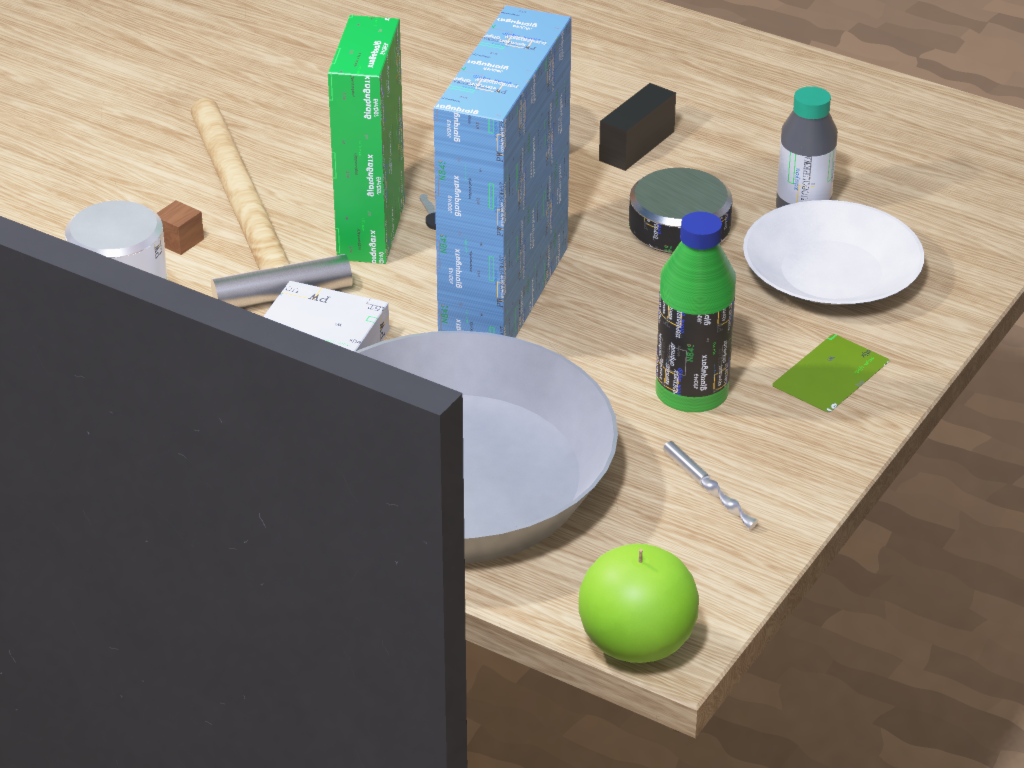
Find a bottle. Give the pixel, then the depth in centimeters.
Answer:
(695, 319), 192.6 centimeters

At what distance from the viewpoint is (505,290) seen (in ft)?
6.552

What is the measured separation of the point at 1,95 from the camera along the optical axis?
233.8 centimetres

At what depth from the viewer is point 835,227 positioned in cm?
215.8

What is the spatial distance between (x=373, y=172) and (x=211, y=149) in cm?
21.5

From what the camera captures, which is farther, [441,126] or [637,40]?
[637,40]

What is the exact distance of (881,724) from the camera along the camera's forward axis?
2.634m

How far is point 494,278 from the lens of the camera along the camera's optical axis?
1987 millimetres

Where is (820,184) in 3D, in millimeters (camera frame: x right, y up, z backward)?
(256, 166, -2163)

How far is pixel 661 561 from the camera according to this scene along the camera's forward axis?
173.8 cm

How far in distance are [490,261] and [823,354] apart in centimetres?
27.5

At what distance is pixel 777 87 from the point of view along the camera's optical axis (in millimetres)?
2351

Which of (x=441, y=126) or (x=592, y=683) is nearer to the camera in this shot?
(x=592, y=683)

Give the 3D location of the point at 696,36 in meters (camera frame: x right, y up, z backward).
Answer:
(0.172, 0.323, -2.422)

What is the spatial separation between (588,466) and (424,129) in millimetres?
499

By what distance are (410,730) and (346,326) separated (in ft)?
2.271

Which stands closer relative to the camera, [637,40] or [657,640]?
[657,640]

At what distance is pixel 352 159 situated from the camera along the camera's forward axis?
207.3cm
